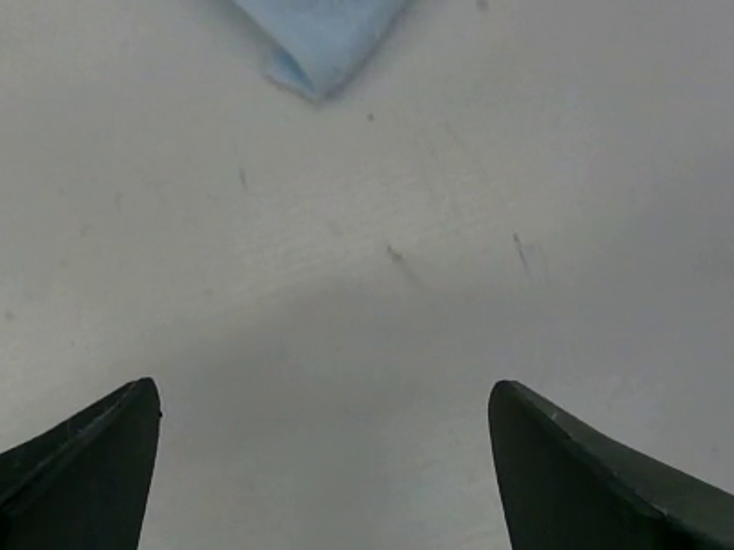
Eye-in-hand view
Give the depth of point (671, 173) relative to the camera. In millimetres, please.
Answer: 254 millimetres
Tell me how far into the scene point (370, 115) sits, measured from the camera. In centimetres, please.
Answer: 24.9 centimetres
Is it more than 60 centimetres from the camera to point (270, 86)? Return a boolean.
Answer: false
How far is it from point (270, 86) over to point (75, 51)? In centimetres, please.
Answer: 6.8 centimetres
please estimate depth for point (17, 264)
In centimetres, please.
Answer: 24.0 centimetres
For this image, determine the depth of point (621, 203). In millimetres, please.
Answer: 252 millimetres
